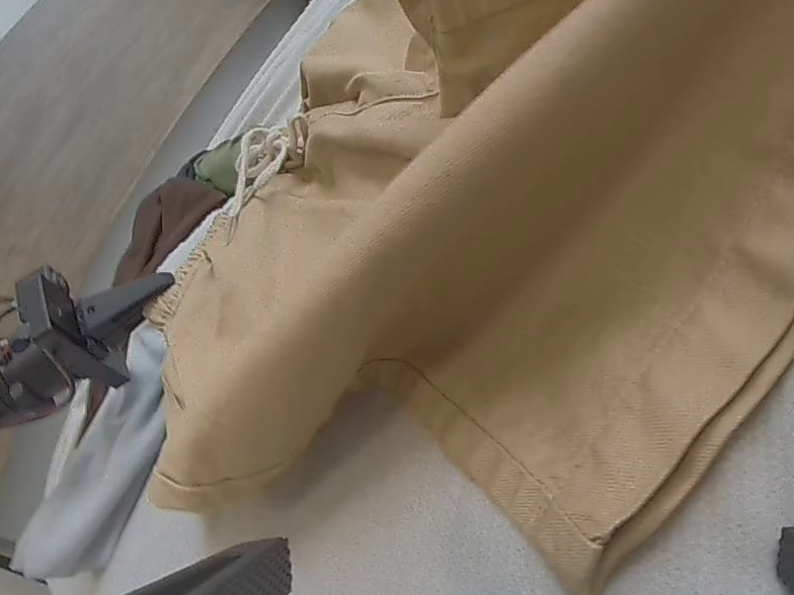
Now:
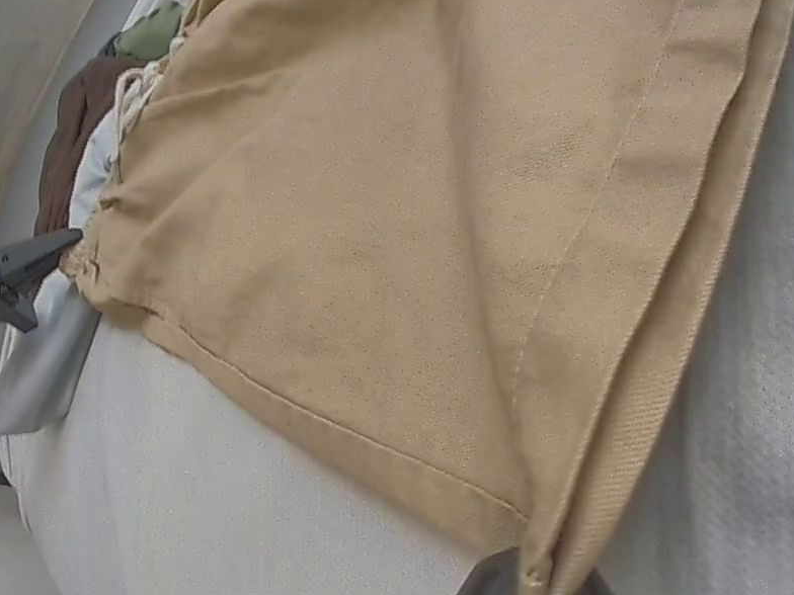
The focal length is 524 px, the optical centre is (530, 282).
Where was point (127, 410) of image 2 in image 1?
out of view
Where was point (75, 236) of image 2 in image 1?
[131, 381]
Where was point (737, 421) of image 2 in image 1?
moved
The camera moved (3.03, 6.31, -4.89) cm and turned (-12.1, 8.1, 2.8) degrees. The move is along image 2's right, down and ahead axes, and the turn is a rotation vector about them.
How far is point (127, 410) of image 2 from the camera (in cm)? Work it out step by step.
Same point in image 1: out of view, so can't triangulate
Estimated depth ≈ 26.0 cm
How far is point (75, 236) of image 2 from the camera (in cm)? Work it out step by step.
Same point in image 1: (131, 381)
Lens distortion: too large to triangulate
Estimated depth ≈ 35.8 cm
